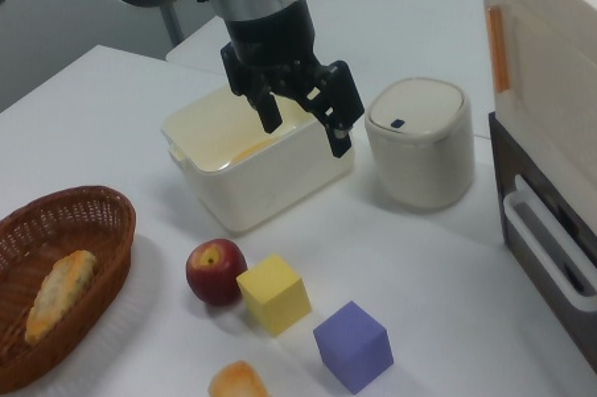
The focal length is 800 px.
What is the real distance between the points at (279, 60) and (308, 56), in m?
0.029
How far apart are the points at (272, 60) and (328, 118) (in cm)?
7.9
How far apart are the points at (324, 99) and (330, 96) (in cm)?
3.2
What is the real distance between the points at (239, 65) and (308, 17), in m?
0.105
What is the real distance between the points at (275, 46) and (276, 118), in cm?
14.8
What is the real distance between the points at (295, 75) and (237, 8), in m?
0.094
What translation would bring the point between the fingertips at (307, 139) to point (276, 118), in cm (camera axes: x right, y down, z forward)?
-3.1, -2.0, 2.5
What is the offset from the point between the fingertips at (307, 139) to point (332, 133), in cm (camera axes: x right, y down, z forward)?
2.3, -0.9, -5.4
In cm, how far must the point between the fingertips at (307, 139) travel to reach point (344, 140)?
6.0
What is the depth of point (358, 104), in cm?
72.1
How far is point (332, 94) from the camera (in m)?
0.698
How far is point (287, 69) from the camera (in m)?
0.722
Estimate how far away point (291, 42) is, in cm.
69.1
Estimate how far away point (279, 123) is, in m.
0.825
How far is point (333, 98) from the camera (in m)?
0.701
